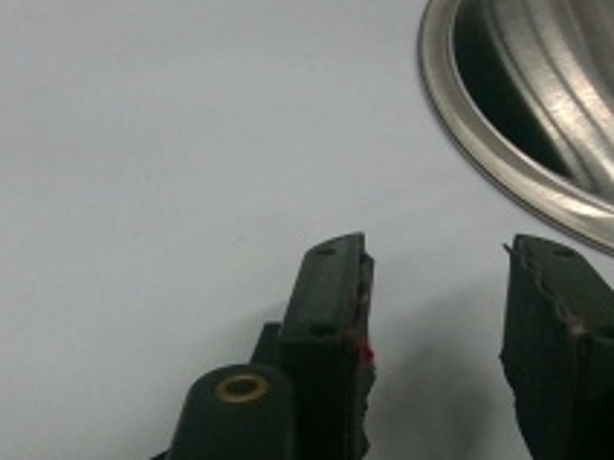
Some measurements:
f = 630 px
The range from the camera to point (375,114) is 6 inches.
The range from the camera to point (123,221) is 6 inches.
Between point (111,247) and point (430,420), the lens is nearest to point (430,420).
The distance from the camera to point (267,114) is 6 inches.
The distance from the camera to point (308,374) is 3 inches.
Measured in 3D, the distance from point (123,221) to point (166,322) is 1 inch.
